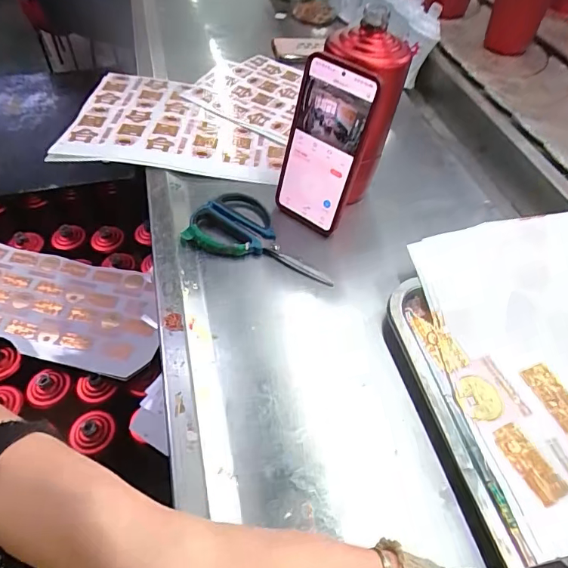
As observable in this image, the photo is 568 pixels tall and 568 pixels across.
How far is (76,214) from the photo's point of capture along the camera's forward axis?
3.791 feet

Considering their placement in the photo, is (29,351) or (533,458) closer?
(533,458)

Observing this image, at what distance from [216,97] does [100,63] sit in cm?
112.7

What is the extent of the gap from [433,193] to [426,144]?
0.325 feet

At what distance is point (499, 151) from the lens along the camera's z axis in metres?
0.640

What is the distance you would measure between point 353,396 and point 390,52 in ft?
1.065

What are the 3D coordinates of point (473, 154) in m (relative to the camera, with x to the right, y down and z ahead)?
(0.284, -0.195, 0.671)

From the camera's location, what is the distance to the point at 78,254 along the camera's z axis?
104.1 cm

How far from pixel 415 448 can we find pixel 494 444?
6.4 cm

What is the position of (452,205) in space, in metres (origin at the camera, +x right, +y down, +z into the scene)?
(0.221, -0.103, 0.586)

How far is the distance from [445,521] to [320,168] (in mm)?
335

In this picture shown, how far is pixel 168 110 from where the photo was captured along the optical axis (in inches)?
24.81

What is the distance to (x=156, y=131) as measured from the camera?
1.915 feet

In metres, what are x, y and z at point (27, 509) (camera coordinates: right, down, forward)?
(-0.119, 0.105, 0.207)

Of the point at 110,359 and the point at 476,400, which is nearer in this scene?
the point at 476,400

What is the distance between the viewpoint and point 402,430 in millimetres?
363

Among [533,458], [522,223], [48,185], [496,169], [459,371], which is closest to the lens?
[533,458]

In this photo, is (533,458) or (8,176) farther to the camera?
(8,176)

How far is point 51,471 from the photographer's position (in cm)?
20.8

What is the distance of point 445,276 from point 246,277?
197mm

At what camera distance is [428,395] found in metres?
0.365

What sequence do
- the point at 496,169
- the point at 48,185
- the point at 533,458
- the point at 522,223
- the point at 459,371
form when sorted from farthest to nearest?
1. the point at 48,185
2. the point at 496,169
3. the point at 522,223
4. the point at 459,371
5. the point at 533,458

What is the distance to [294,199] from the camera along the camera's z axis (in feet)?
1.654
